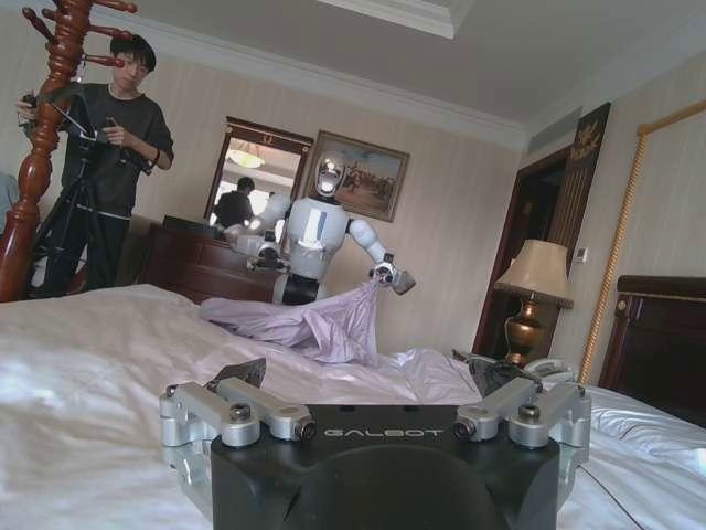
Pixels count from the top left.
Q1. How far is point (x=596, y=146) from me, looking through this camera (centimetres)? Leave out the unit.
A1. 258.4

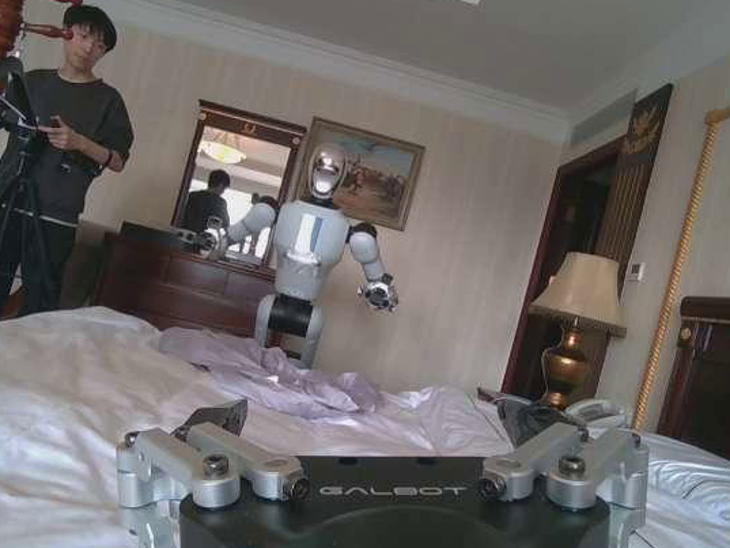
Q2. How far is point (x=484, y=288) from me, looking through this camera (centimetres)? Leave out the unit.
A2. 377.0

